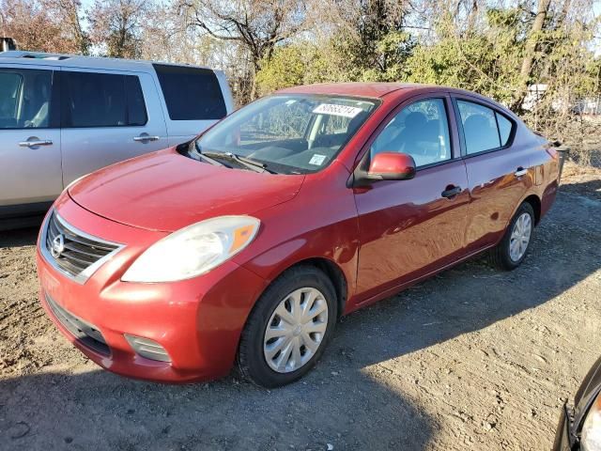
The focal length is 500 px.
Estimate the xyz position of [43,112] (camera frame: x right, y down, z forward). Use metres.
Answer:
(-2.37, -1.05, 4.66)

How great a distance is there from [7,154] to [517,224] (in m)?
4.63

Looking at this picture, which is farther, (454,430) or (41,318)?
(41,318)

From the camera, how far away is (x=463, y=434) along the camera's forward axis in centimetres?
263

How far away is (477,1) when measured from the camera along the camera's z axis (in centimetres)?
1018

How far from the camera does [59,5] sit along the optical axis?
63.3 feet

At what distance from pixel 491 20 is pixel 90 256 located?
9921mm

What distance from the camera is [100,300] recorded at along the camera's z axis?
238cm

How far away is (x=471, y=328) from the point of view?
3.71 meters

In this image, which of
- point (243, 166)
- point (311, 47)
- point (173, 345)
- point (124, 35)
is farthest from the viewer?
point (124, 35)

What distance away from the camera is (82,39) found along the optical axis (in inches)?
773

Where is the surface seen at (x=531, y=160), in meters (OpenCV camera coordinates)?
(2.11, -0.60, 4.62)

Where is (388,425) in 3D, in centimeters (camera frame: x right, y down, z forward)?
(46, 104, 262)

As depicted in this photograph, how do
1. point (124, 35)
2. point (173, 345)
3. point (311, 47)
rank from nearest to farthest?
1. point (173, 345)
2. point (311, 47)
3. point (124, 35)

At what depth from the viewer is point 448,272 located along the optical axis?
4750mm

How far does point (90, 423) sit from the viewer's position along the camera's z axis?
2469 mm

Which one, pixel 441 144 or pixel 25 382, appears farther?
pixel 441 144

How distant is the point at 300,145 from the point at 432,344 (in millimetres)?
1621

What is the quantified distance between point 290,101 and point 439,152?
1182 millimetres

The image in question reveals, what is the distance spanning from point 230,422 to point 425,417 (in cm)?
104

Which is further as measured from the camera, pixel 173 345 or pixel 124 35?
pixel 124 35

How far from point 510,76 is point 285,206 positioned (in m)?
9.06

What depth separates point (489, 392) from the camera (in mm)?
2990
